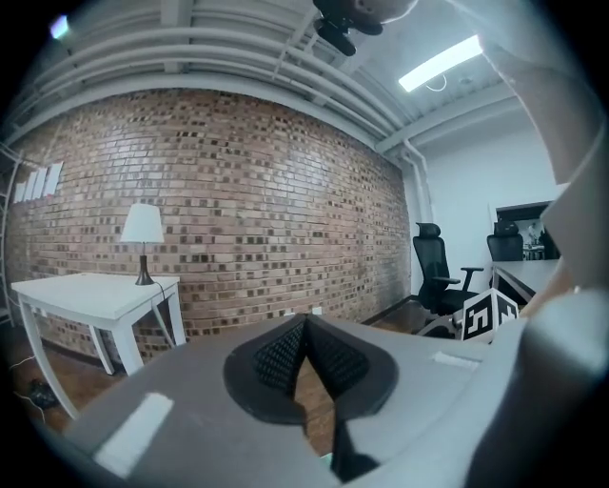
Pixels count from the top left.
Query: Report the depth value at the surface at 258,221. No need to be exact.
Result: 99 cm
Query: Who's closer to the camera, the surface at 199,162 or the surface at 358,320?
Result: The surface at 199,162
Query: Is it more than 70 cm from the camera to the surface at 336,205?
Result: Yes
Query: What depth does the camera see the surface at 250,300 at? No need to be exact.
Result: 92 cm
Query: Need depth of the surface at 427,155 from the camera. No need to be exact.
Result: 173 cm
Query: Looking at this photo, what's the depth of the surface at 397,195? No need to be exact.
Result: 204 cm
